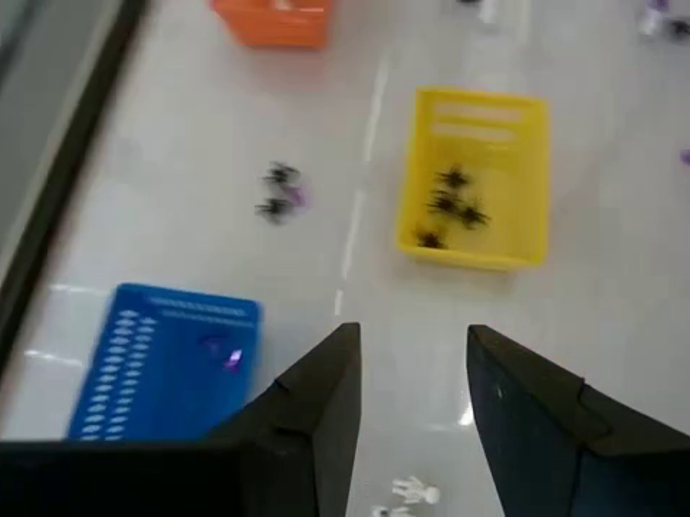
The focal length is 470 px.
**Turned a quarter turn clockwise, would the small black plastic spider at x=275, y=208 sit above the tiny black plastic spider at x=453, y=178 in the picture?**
Yes

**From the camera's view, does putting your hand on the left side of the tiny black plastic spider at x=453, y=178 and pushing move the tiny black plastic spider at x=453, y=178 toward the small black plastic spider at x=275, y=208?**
No

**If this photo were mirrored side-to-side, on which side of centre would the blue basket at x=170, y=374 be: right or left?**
Right

